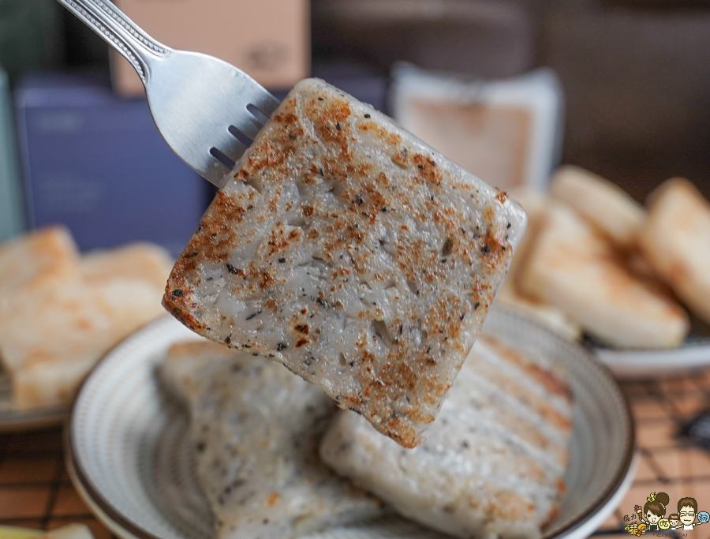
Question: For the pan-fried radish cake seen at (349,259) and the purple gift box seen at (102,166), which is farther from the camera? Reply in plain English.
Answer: The purple gift box sits farther back.

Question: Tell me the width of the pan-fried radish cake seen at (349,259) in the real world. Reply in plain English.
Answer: I'd put it at 0.069 m.

